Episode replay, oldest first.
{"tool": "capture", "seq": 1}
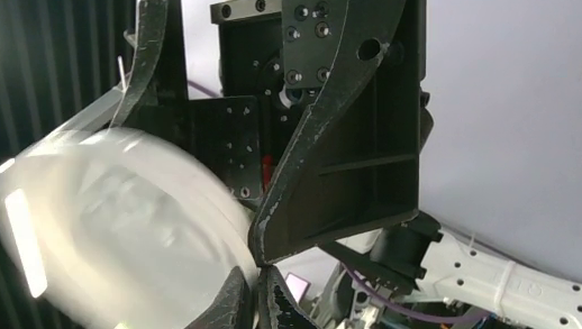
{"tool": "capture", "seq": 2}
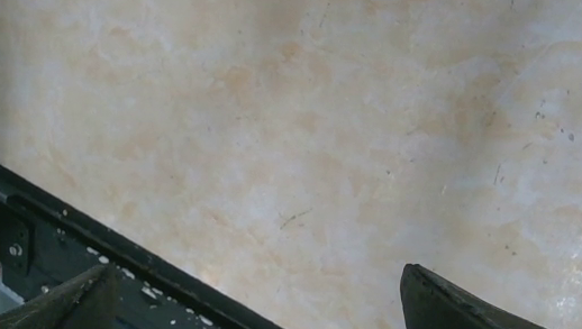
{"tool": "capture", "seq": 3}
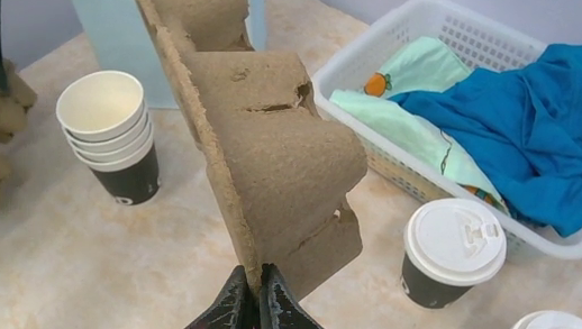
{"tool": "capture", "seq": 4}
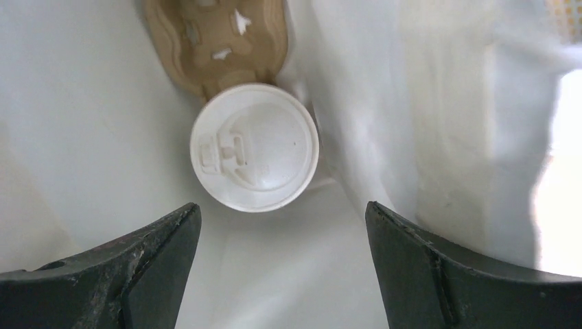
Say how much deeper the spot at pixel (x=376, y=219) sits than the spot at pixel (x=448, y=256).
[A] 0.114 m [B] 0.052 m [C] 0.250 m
B
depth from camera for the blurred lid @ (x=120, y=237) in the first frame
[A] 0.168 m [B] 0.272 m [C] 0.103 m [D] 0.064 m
A
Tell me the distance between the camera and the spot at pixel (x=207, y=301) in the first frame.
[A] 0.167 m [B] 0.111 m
A
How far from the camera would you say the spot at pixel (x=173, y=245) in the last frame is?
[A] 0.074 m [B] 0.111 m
B
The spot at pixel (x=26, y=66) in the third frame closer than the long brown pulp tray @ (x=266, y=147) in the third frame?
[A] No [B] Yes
A
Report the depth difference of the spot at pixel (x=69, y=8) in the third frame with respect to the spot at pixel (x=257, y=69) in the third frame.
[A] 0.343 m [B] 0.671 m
B
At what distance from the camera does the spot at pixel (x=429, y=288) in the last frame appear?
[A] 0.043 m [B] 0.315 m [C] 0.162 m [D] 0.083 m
D
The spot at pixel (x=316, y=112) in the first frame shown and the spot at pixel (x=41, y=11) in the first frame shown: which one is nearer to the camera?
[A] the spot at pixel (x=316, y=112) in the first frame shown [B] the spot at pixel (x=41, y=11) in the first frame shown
A
